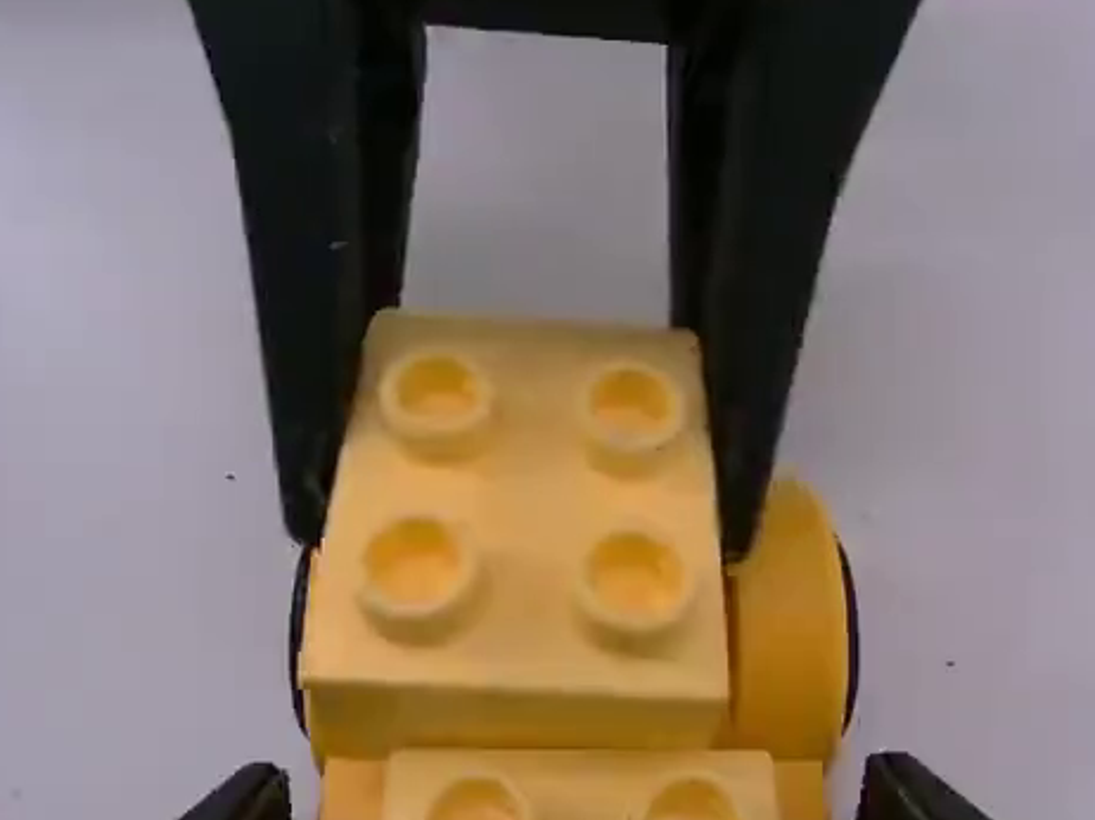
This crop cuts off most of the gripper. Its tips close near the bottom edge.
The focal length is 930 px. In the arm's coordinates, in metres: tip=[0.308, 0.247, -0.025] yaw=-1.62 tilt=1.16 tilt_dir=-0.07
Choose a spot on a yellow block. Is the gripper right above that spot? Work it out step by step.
Yellow block: at (510, 536)
Where the gripper would land: (585, 813)
Offset right in the picture ≈ -0.008 m
Offset up in the picture ≈ 0.011 m
Picture right, in the arm's axes = (cos(yaw), sin(yaw)) = (cos(-1.62), sin(-1.62)) = (-0.049, -0.999)
Picture up, in the arm's axes = (-sin(yaw), cos(yaw)) = (0.999, -0.049)
Move = offset right × picture right + offset up × picture up = -0.008 × (-0.049, -0.999) + 0.011 × (0.999, -0.049) = (0.011, 0.007) m
New position = tip + move = (0.308, 0.247) + (0.011, 0.007) = (0.319, 0.254) m
Length of the move = √(0.011² + 0.007²) = 0.013 m
Lined up (within 0.02 m)? 0.013 < 0.02, so yes
